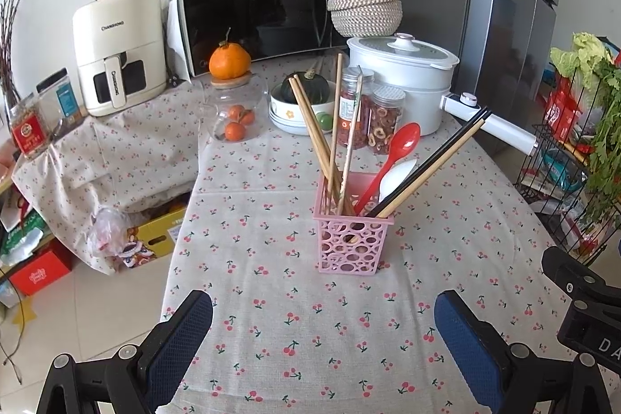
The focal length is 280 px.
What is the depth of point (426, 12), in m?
0.604
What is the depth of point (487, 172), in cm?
48.7
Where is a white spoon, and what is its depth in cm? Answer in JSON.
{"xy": [396, 179], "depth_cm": 25.5}
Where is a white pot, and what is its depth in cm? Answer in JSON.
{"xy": [401, 78], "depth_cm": 44.3}
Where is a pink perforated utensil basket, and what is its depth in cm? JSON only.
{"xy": [354, 242], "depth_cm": 28.9}
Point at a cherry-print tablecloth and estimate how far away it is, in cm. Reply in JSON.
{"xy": [316, 361], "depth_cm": 25.4}
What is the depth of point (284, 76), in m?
0.685
